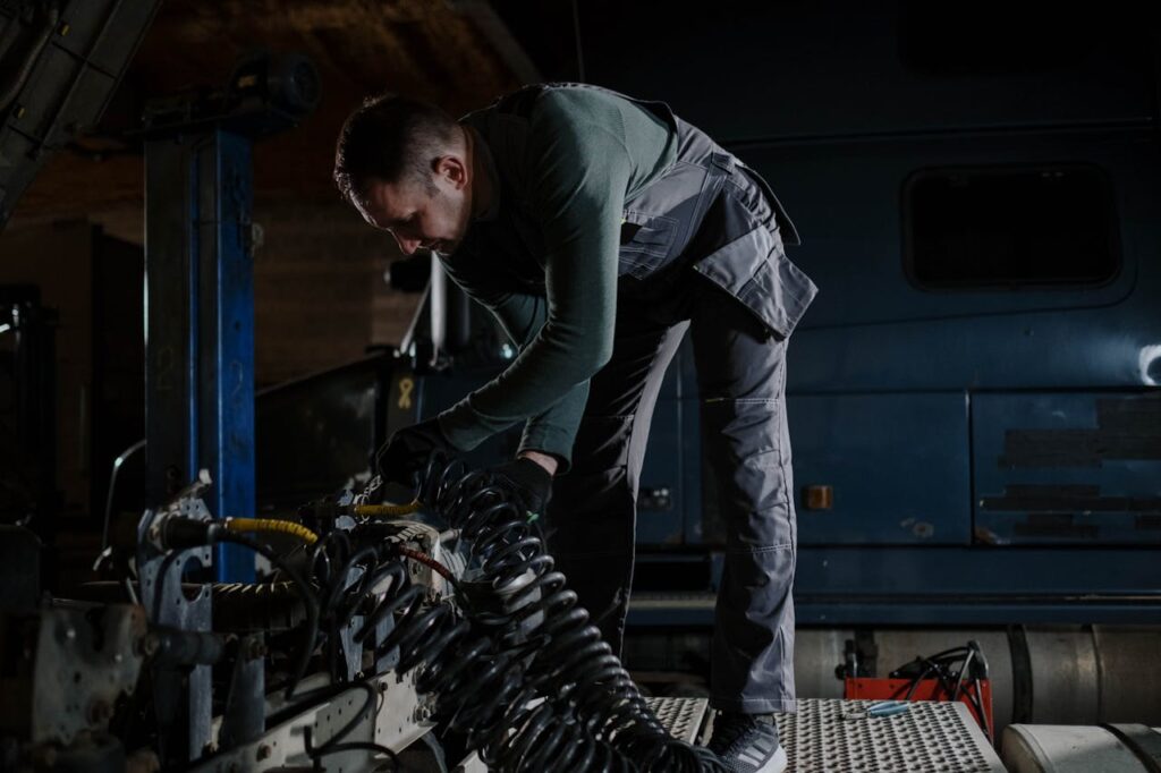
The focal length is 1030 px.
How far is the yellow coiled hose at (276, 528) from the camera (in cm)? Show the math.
Edges: (224, 520), (317, 535)
Real span ≈ 15.5 cm
Span in the image = √((317 - 224)² + (535 - 520)²) = 94 px
Distance = focal length · real span / span in the image = 1030 · 15.5 / 94 = 169.8 cm
